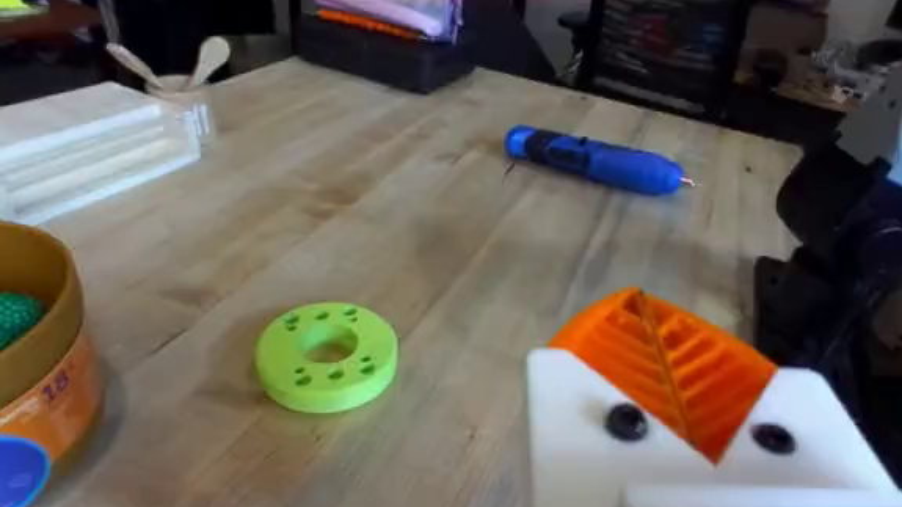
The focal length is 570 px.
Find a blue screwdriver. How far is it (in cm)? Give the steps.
Location: (596, 159)
Edge pixels: (594, 181), (603, 142)
Size in pixels = √((603 - 594)² + (181 - 142)²) = 40 px
Actual size ≈ 4.6 cm
Distance = focal length × actual size / size in pixels = 570 × 4.6 / 40 = 65.5 cm
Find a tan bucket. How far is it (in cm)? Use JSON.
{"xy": [38, 390], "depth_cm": 25.9}
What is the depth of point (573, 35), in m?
2.330
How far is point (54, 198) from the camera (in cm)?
49.7
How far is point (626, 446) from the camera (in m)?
0.110
